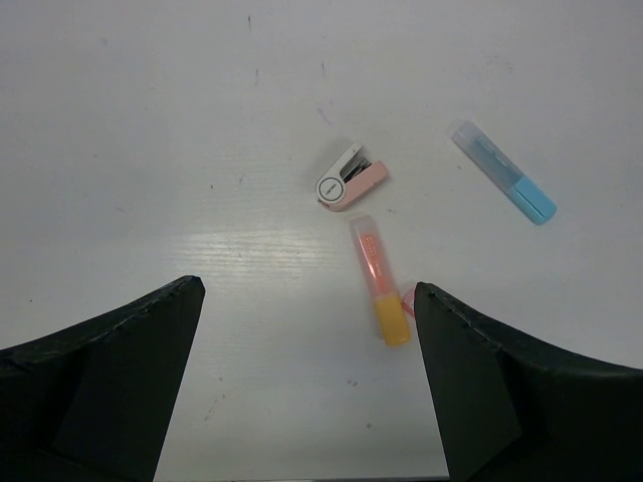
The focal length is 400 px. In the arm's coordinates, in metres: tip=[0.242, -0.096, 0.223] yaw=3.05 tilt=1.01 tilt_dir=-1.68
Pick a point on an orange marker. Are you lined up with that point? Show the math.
Orange marker: pixel (378, 276)
Spot straight below the gripper: (307, 293)
Gap right in the picture ≈ 0.062 m
Gap up in the picture ≈ 0.015 m
Picture right, in the arm's axes = (cos(yaw), sin(yaw)) = (cos(3.05), sin(3.05)) = (-0.996, 0.091)
Picture up, in the arm's axes = (-sin(yaw), cos(yaw)) = (-0.091, -0.996)
Move = gap right * picture right + gap up * picture up = 0.062 * (-0.996, 0.091) + 0.015 * (-0.091, -0.996) = (-0.063, -0.009) m
New position = tip + move = (0.242, -0.096) + (-0.063, -0.009) = (0.179, -0.105) m
Length of the move = sqrt((-0.063)^2 + (-0.009)^2) = 0.064 m
Lined up (within 0.02 m)? 0.064 >= 0.02, so no
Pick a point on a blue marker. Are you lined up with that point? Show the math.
Blue marker: pixel (520, 190)
Spot straight below the gripper: (307, 293)
Gap right in the picture ≈ 0.192 m
Gap up in the picture ≈ 0.094 m
Picture right, in the arm's axes = (cos(yaw), sin(yaw)) = (cos(3.05), sin(3.05)) = (-0.996, 0.091)
Picture up, in the arm's axes = (-sin(yaw), cos(yaw)) = (-0.091, -0.996)
Move = gap right * picture right + gap up * picture up = 0.192 * (-0.996, 0.091) + 0.094 * (-0.091, -0.996) = (-0.200, -0.076) m
New position = tip + move = (0.242, -0.096) + (-0.200, -0.076) = (0.042, -0.172) m
Length of the move = sqrt((-0.200)^2 + (-0.076)^2) = 0.214 m
Lined up (within 0.02 m)? 0.214 >= 0.02, so no
